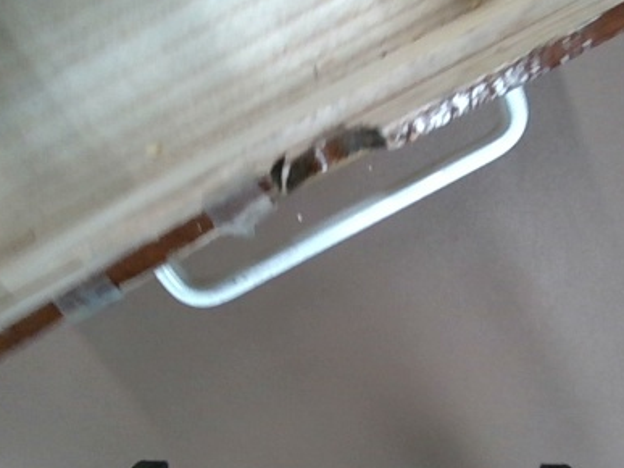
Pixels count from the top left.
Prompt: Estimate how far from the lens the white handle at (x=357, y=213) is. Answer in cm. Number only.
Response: 26.0

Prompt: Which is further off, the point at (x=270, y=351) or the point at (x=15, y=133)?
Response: point at (x=270, y=351)

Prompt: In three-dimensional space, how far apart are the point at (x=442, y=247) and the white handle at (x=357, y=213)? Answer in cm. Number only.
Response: 17.1

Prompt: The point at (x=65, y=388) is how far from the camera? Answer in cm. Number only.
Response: 43.5

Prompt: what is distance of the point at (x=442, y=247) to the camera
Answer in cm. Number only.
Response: 41.5

